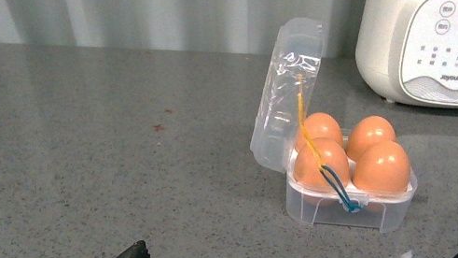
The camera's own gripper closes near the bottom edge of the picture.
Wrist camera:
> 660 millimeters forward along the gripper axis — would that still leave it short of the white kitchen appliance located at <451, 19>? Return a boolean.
false
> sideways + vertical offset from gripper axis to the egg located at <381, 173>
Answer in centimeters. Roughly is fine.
Move the gripper 7 centimeters to the right and 6 centimeters down.
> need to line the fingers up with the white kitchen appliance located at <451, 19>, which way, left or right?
That's right.
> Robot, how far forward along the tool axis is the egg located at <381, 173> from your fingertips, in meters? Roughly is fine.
Approximately 0.15 meters.
